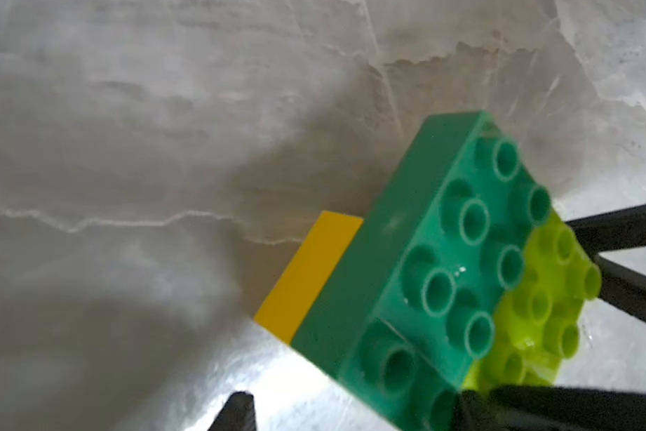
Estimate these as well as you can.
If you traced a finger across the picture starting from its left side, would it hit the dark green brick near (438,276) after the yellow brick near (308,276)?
yes
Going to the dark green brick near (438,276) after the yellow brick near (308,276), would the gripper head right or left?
right
